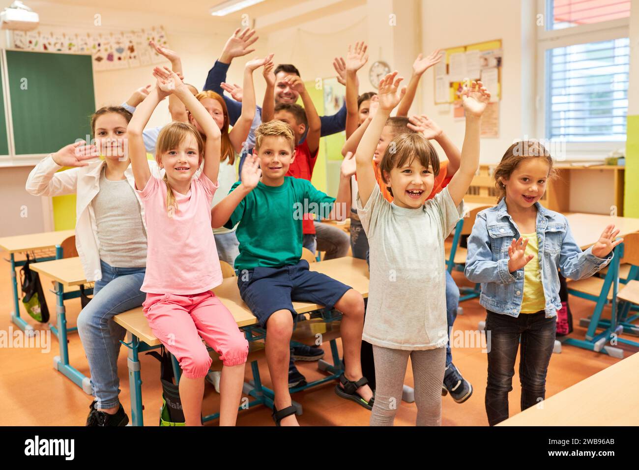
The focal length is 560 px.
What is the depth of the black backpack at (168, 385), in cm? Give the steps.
Endpoints: (161, 346), (176, 426)
Real span ≈ 29.0 cm
Span in the image = √((176 − 161)² + (426 − 346)²) = 81 px
Depth = focal length × real span / span in the image = 560 × 29.0 / 81 = 200.5 cm
